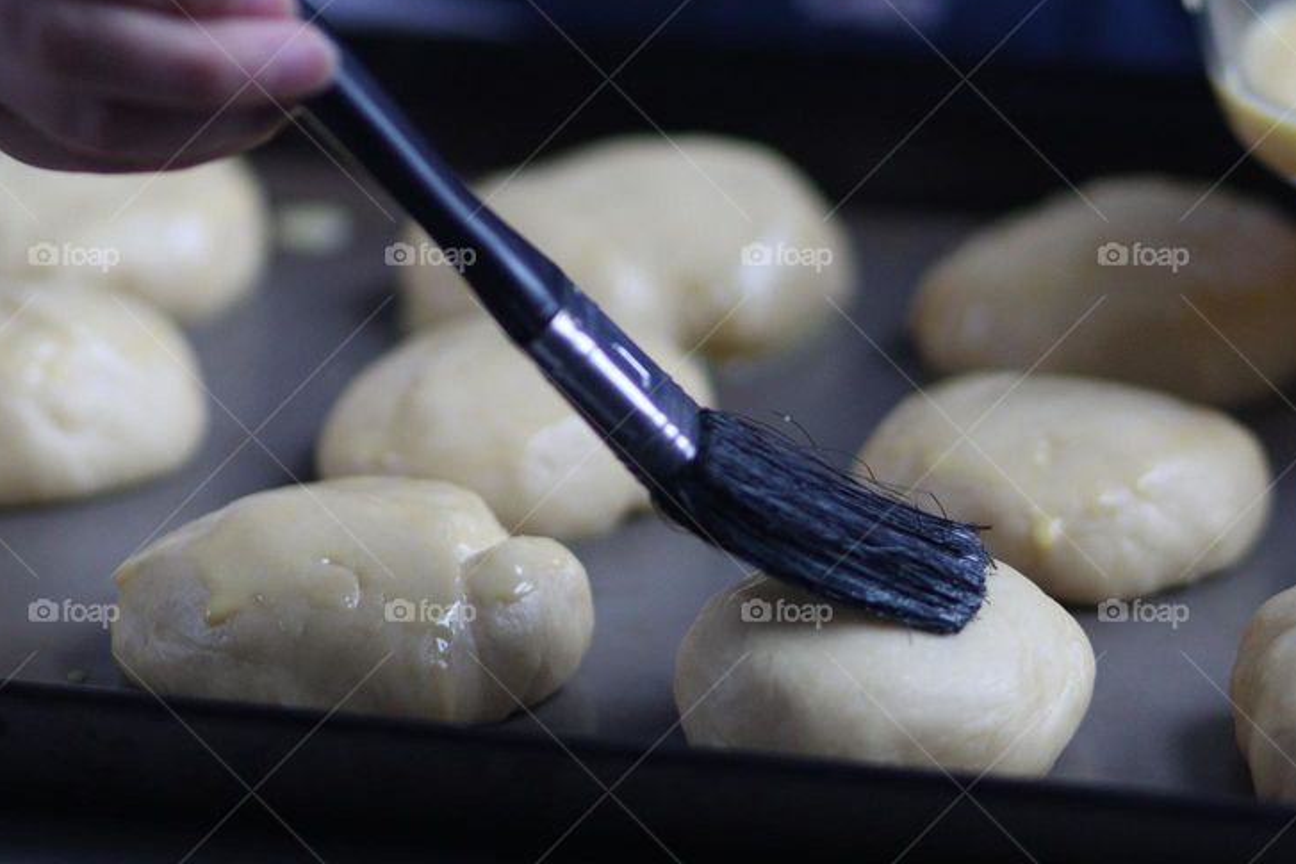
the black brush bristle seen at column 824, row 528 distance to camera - 451 mm.
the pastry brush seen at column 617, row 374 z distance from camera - 446 mm.
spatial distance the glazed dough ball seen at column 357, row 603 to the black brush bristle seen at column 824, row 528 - 83 mm.
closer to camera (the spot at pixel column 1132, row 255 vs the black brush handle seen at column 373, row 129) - The black brush handle seen at column 373, row 129.
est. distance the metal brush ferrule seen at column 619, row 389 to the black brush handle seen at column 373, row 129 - 56 mm.
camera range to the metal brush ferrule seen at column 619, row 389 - 445 mm.
